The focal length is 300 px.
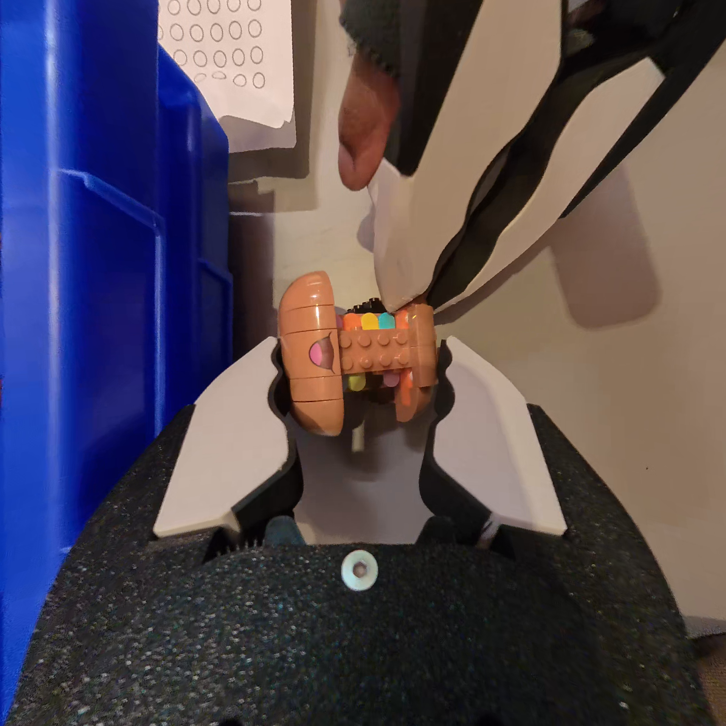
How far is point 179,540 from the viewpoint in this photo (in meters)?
0.06

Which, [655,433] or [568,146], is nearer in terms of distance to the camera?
[568,146]

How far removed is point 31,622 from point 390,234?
123 mm

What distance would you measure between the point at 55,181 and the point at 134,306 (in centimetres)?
2.8

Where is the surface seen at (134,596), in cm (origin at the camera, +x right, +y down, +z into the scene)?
(-3.8, 3.8, 5.0)

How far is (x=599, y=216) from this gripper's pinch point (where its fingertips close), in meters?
0.14

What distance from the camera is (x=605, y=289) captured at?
158mm

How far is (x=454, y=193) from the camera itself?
0.281 feet

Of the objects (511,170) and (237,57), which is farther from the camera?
(237,57)

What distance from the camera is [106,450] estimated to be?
7.0cm

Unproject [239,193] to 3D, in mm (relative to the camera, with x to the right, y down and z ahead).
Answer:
(-66, -91, 164)

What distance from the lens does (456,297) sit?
12.2 centimetres

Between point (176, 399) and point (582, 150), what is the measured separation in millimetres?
145

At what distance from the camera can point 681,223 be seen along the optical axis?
15.6 cm

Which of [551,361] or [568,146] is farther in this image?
[551,361]

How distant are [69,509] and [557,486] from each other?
10.4 cm

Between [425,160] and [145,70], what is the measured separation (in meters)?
0.08

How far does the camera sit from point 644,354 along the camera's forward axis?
158mm

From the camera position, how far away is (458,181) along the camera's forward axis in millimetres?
83

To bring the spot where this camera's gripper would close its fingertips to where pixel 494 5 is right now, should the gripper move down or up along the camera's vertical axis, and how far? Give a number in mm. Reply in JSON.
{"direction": "up", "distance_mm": 59}

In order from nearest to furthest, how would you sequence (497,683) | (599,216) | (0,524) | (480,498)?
1. (497,683)
2. (480,498)
3. (0,524)
4. (599,216)

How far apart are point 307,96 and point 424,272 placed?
133mm

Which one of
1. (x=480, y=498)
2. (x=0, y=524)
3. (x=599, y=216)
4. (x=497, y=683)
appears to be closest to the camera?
(x=497, y=683)

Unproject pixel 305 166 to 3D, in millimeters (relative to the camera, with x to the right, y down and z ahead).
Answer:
(-31, -105, 162)

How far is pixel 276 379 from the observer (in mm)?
100

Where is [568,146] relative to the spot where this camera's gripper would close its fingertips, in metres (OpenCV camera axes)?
(0.060, -0.053, -0.056)

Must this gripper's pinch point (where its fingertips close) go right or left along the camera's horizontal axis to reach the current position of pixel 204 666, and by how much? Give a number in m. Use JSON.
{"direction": "left", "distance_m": 0.020}
